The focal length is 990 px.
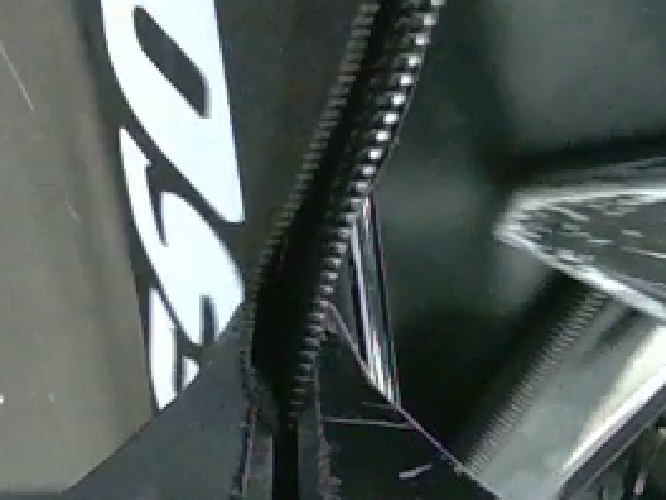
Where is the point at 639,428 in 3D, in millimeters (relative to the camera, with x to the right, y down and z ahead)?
(160, 93, 529)

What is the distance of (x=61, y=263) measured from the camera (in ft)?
0.87

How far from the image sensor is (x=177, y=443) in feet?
0.30

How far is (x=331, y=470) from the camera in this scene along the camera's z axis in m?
0.09

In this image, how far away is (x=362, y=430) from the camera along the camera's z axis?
0.10m

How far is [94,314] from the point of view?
0.28 m

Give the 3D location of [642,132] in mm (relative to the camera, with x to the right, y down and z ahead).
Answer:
(45, -17, 146)

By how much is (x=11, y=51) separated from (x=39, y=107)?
16 mm

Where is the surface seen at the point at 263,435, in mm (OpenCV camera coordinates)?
(-7, 18, 96)

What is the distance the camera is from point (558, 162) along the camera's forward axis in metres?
0.15

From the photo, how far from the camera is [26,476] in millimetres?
276

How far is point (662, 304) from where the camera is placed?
0.15 m

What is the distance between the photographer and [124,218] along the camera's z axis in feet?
0.90
